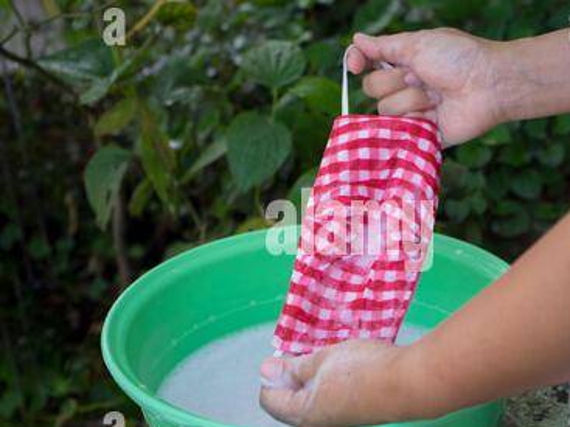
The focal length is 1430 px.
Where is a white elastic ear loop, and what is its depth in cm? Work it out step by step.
Position in the image: (345, 84)
Endpoints: (342, 114), (353, 45)
Span in pixels = √((353 − 342)² + (114 − 45)²) = 70 px
Physical span ≈ 5.4 cm
Distance from the camera = focal length × physical span / span in pixels = 1430 × 5.4 / 70 = 110.3 cm
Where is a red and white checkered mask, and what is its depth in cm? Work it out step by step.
Position in the image: (362, 230)
Endpoints: (325, 345), (399, 118)
Span in pixels = √((399 − 325)² + (345 − 118)²) = 239 px
Physical span ≈ 17.9 cm
Distance from the camera = focal length × physical span / span in pixels = 1430 × 17.9 / 239 = 107.1 cm
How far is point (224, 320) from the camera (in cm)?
120.4
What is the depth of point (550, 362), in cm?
80.7
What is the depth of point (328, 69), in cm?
148.9
